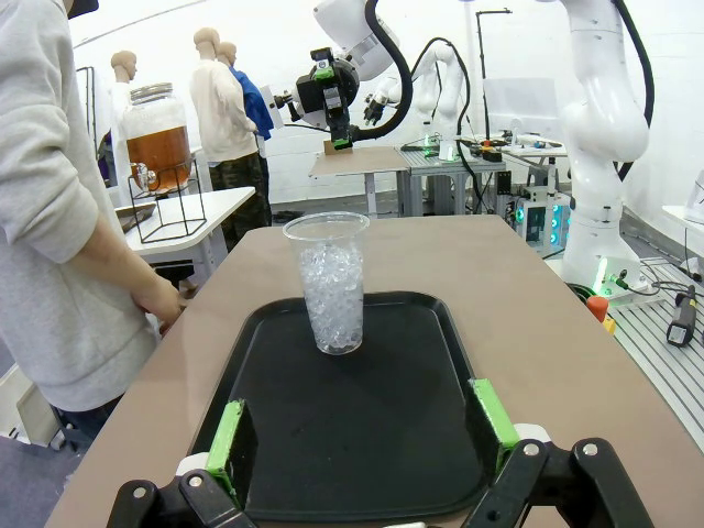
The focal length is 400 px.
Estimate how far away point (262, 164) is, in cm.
244.8
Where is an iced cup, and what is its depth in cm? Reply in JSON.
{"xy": [323, 244], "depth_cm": 38.8}
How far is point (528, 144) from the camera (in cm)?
228.4
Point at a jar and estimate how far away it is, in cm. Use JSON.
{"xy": [155, 118], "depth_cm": 79.8}
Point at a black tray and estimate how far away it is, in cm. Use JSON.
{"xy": [365, 440], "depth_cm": 33.6}
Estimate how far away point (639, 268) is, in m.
0.715
